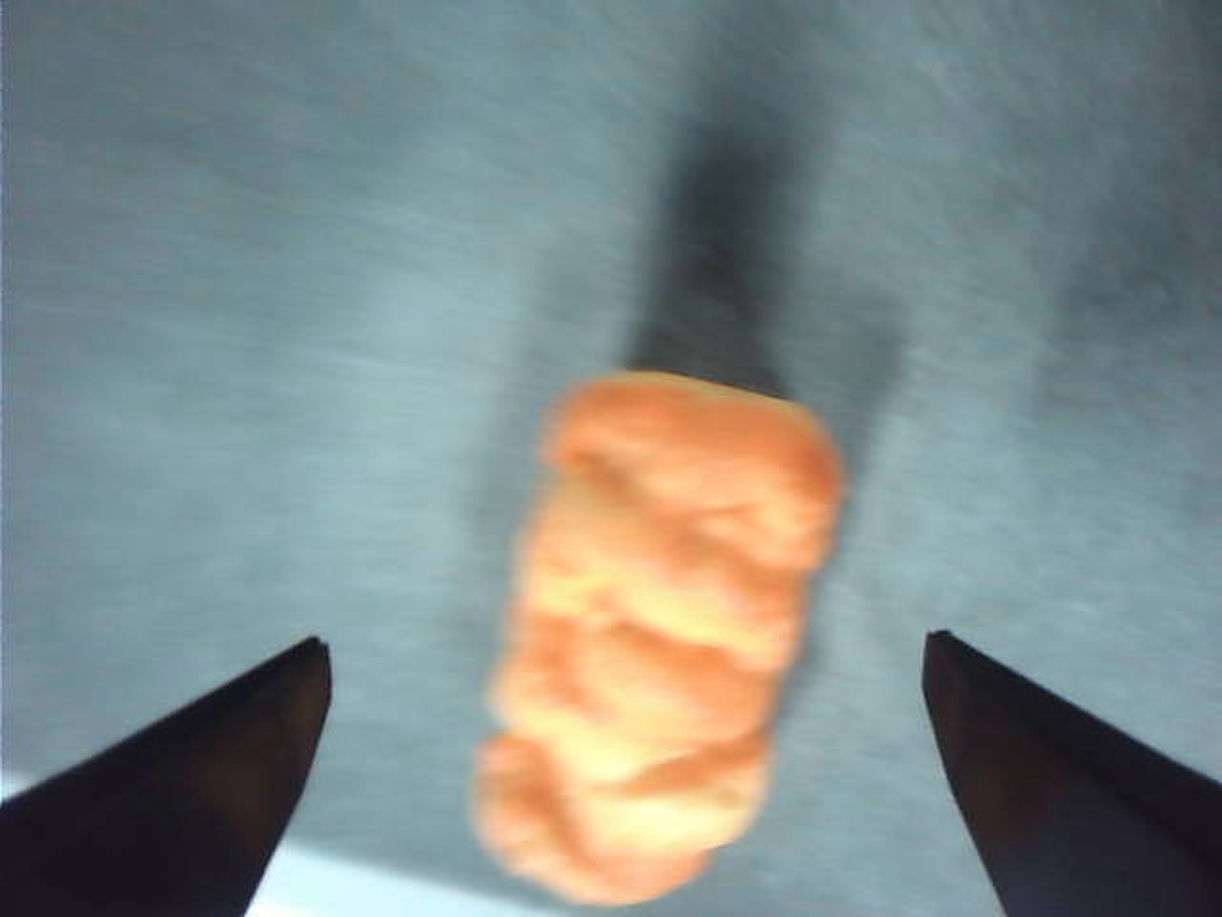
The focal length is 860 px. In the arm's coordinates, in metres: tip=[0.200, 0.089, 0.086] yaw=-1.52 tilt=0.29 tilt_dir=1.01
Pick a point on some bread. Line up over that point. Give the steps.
Bread: pixel (659, 631)
Spot straight below the gripper: (664, 602)
Offset right in the image ≈ 0.000 m
Offset up in the image ≈ -0.006 m
Image right, in the arm's axes = (cos(yaw), sin(yaw)) = (cos(-1.52), sin(-1.52)) = (0.051, -0.999)
Image up, in the arm's axes = (-sin(yaw), cos(yaw)) = (0.999, 0.051)
Move = offset right · image right + offset up · image up = 0.000 · (0.051, -0.999) + (-0.006) · (0.999, 0.051) = (-0.006, 0.000) m
Target = tip + move = (0.200, 0.089) + (-0.006, 0.000) = (0.194, 0.089) m
Distance to move = √((-0.006)² + 0.000²) = 0.006 m
Already lined up (within 0.02 m)? 0.006 < 0.02, so yes
